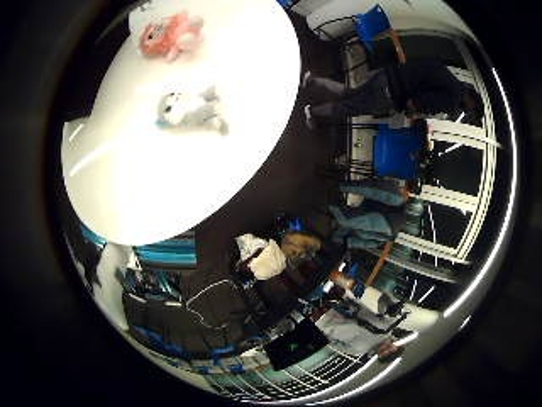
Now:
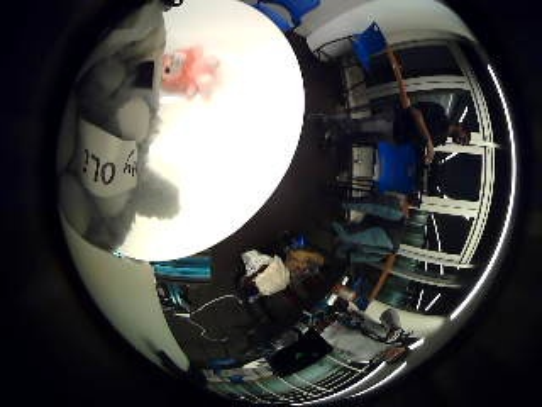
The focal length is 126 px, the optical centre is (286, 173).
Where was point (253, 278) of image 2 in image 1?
[248, 263]
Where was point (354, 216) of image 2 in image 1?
[353, 199]
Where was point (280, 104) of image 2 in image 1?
[272, 66]
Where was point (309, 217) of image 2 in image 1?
[305, 200]
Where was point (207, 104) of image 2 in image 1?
[189, 66]
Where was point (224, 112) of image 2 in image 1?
[206, 73]
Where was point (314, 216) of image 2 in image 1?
[311, 199]
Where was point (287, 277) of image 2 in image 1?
[282, 261]
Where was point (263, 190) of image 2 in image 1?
[250, 162]
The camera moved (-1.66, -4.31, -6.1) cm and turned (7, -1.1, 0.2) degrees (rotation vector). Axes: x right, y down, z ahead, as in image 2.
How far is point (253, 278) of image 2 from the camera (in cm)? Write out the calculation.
In image 1: (248, 263)
Lens distortion: too large to triangulate
Depth by eye ≈ 85.2 cm
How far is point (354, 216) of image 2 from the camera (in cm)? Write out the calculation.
In image 1: (353, 199)
Lens distortion: too large to triangulate
Depth by eye ≈ 223.8 cm
